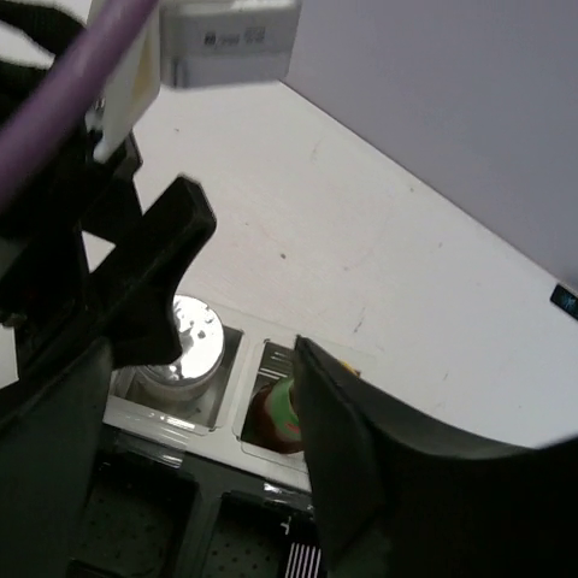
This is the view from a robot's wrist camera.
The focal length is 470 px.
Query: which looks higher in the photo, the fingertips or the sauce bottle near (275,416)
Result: the fingertips
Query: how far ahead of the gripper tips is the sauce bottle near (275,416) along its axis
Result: 4.7 cm
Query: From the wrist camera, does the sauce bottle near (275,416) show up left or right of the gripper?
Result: right
